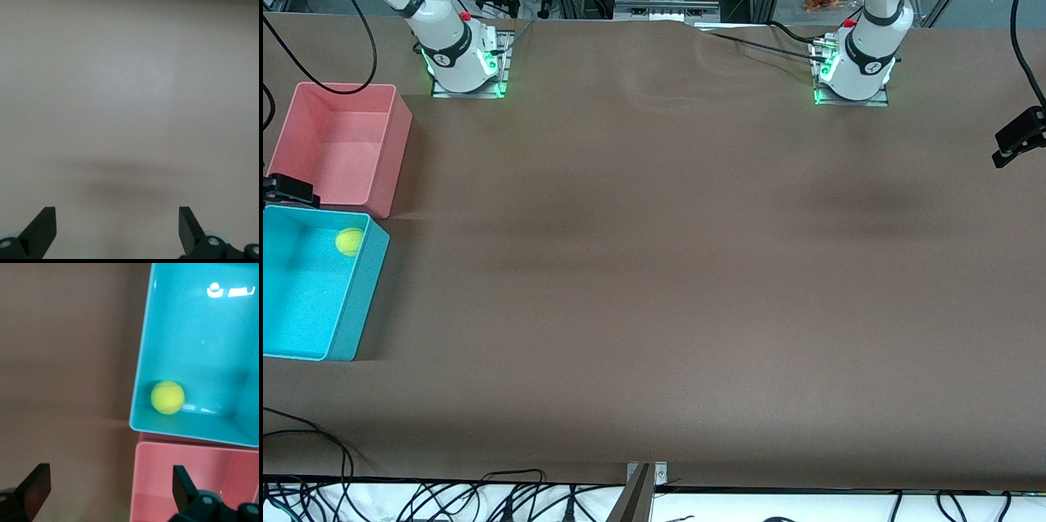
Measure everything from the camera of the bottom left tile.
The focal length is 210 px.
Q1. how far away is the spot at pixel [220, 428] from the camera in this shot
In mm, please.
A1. 399 mm

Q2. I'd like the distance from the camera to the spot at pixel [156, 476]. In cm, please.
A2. 49 cm

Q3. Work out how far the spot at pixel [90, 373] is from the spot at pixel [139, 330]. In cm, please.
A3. 13 cm

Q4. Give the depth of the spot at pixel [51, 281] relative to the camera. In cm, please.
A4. 37 cm

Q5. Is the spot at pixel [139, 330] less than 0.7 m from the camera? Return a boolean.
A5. true

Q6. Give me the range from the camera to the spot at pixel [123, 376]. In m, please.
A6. 0.42 m

